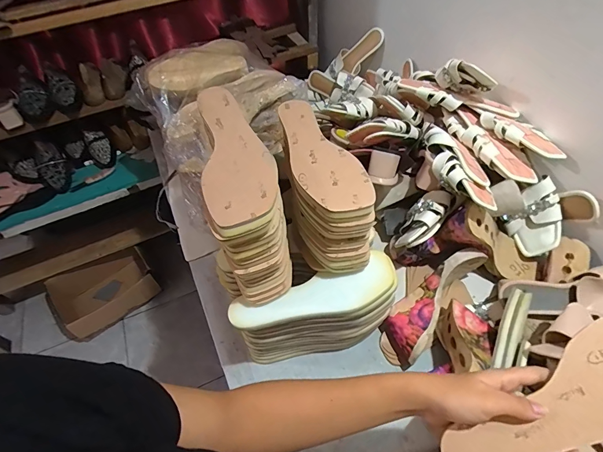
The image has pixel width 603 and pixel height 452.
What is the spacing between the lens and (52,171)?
113.5 centimetres

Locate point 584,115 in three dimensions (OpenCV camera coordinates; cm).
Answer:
(47.7, -18.6, 59.1)

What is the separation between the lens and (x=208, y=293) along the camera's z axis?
2.311ft

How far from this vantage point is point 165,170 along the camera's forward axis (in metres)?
0.945

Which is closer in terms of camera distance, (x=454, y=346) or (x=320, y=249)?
(x=320, y=249)

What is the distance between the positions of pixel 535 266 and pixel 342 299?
447 millimetres

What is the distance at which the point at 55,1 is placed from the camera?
991 mm

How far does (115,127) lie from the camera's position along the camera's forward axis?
120.2 centimetres

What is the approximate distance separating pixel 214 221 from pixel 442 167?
16.46 inches

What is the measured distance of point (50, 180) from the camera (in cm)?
112.0

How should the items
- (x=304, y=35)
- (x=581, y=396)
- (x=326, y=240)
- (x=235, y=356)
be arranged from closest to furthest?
(x=581, y=396), (x=326, y=240), (x=235, y=356), (x=304, y=35)

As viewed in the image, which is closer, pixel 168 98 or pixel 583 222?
pixel 583 222

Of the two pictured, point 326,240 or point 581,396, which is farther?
point 326,240

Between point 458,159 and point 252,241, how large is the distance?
414 mm

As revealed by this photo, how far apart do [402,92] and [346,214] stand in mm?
494

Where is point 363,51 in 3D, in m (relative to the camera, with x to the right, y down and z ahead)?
(0.183, -0.521, 1.044)

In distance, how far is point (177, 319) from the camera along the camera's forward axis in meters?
1.555

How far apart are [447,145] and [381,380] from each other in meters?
0.464

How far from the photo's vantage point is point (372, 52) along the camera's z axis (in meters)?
1.039

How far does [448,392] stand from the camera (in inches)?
12.84

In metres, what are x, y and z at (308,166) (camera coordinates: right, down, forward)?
(0.009, -0.077, 0.453)

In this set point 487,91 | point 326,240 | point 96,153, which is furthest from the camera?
point 96,153

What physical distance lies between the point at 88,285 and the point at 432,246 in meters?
1.631
